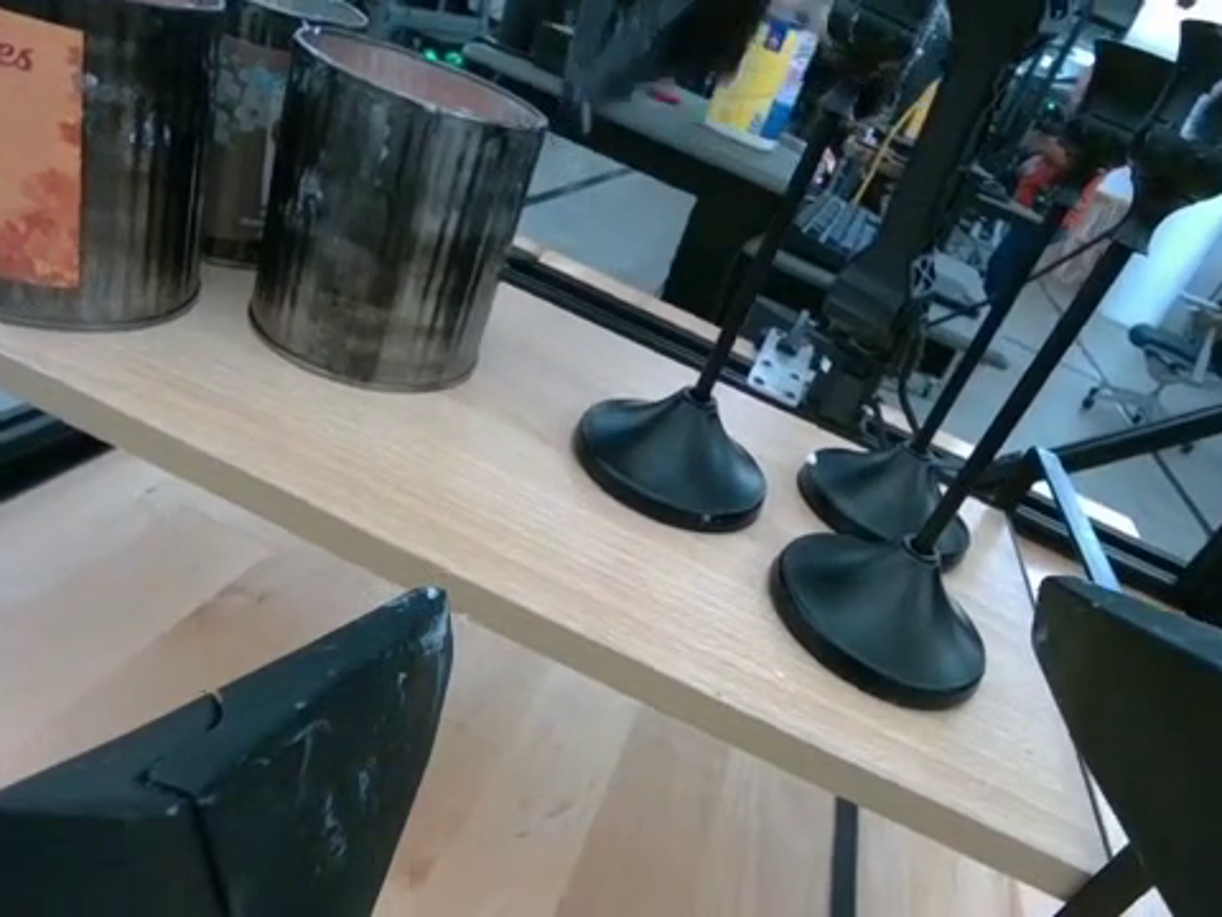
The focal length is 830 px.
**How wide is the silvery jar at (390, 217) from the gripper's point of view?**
6.8 cm

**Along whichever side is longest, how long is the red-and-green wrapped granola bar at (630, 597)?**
Not found

